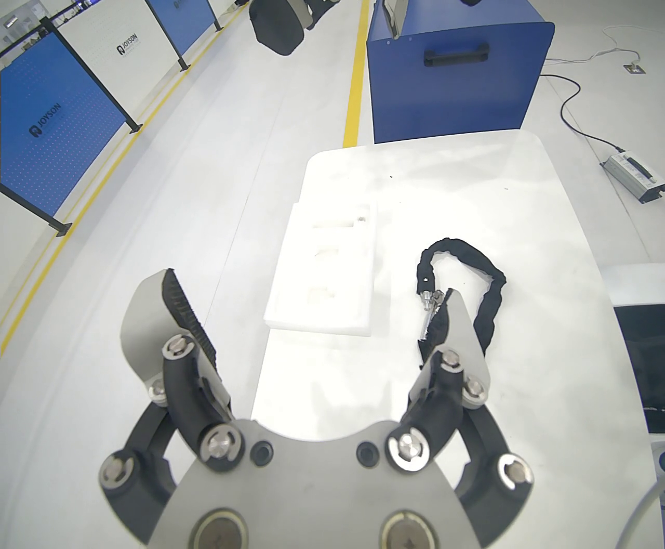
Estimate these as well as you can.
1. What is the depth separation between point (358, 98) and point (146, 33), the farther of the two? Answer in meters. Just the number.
0.85
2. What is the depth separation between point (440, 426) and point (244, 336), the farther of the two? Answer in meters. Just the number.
1.12
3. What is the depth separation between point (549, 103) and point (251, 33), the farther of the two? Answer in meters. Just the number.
1.98
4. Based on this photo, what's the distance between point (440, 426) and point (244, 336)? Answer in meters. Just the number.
1.21
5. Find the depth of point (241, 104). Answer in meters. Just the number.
2.37
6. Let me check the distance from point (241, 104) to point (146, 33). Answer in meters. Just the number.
2.00
